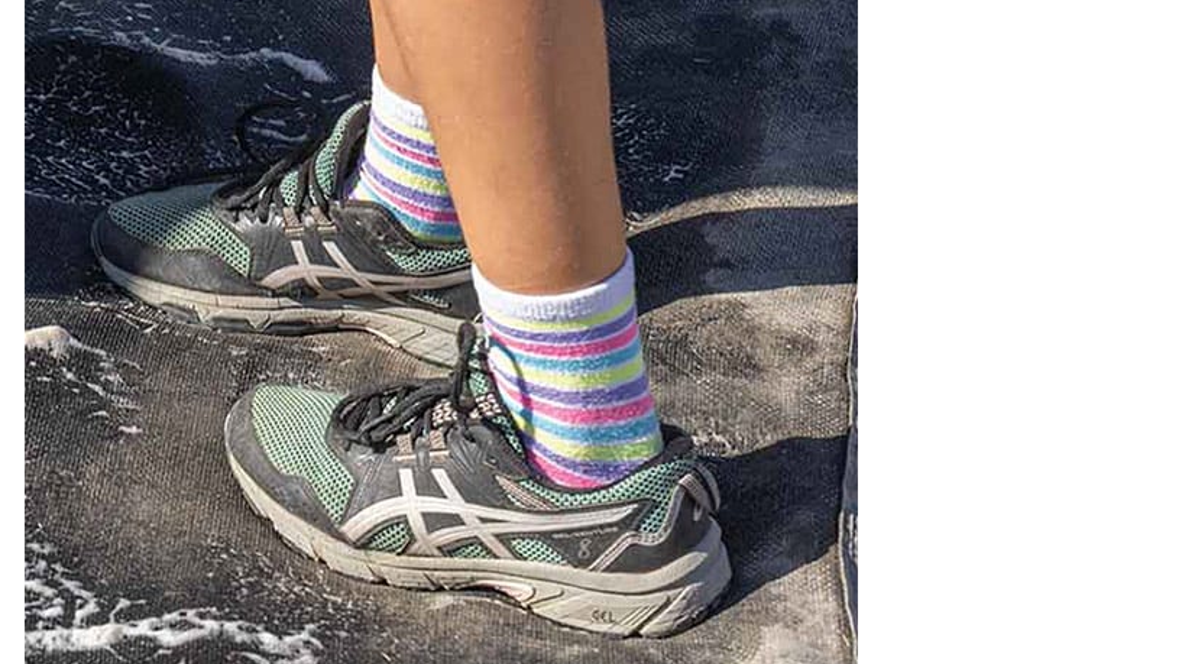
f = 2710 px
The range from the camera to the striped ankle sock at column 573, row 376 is one hundred thirty-eight centimetres.
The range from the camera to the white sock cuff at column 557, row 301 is one hundred thirty-five centimetres.
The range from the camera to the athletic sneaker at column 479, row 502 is one hundred forty-three centimetres.
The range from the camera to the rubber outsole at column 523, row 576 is one hundred forty-three centimetres.
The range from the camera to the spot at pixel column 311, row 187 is one hundred sixty-five centimetres.
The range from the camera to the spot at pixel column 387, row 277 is one hundred sixty-four centimetres.
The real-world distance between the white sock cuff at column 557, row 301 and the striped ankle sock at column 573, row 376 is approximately five centimetres.
